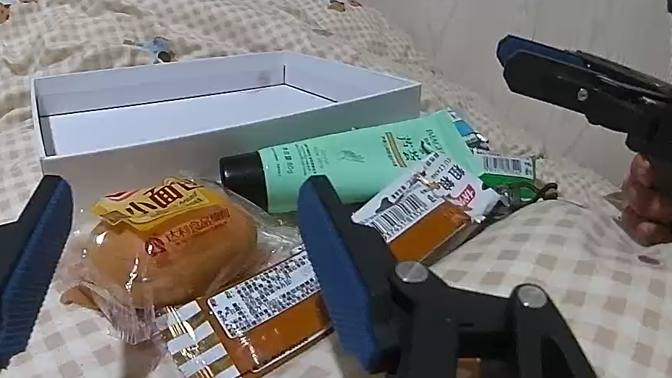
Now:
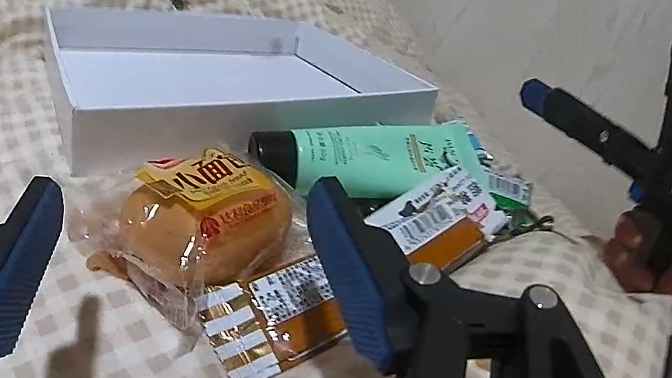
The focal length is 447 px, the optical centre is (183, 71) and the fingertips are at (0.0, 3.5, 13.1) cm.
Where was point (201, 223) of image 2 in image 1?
[147, 244]
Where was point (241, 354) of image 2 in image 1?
[203, 370]
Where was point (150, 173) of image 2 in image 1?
[105, 206]
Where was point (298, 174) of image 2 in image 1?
[267, 190]
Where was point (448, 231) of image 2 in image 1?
[424, 220]
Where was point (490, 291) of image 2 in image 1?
[476, 284]
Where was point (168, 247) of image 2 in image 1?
[122, 273]
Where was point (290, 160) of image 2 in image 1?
[261, 179]
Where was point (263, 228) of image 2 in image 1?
[219, 244]
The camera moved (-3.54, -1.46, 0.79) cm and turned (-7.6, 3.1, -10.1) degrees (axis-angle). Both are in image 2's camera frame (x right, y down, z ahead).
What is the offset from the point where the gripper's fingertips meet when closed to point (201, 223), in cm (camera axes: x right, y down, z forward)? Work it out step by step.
Same point in image 1: (147, 244)
Lens distortion: small
Corrected for the turn = (147, 244) rotated by (7.6, -3.1, 10.1) degrees = (101, 169)
Shift in x = 101 - 201 = -100 px
Pixels from centre = 101 - 183 = -82 px
Depth = (focal length · move right - pixels from centre · move ahead) / shift = (447 · (-3.54) - (-82) · 0.79) / (-100) = (-1582.38 - (-64.78)) / (-100) = -1517.6 / (-100) = 15.2 cm
Right of the camera ≈ 0.7 cm
Down from the camera ≈ 5.4 cm
Offset = (right, down, depth) - fingertips = (0.7, 5.4, 15.2) - (0.0, 3.5, 13.1) = (0.7, 1.9, 2.1) cm
Is that point where the fingertips would close? no
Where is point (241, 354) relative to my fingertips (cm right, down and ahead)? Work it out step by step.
Same point in image 1: (203, 370)
Lens distortion: too large to triangulate
Estimated depth ≈ 12.7 cm
Right of the camera ≈ 1.9 cm
Down from the camera ≈ 9.5 cm
Offset = (right, down, depth) - fingertips = (1.9, 9.5, 12.7) - (0.0, 3.5, 13.1) = (1.9, 6.0, -0.4) cm
Is that point where the fingertips would close? no
